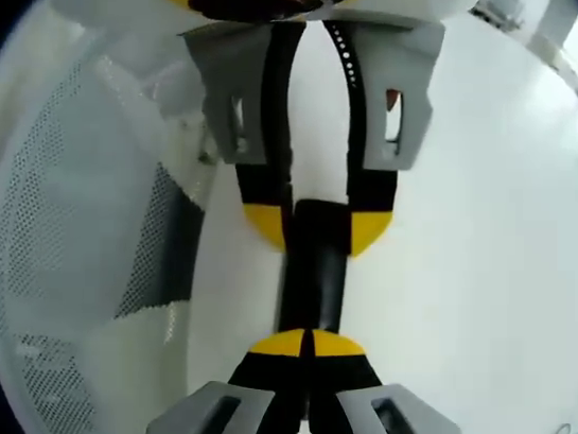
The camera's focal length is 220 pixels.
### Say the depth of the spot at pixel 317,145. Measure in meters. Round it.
Maybe 0.17 meters.

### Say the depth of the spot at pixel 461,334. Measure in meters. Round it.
Maybe 0.12 meters.

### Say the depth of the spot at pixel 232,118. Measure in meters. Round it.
Maybe 0.09 meters.

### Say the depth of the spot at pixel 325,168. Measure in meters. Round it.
Maybe 0.17 meters.

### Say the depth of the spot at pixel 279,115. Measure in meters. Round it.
Maybe 0.09 meters.

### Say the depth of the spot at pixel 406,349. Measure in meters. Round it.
Maybe 0.12 meters.

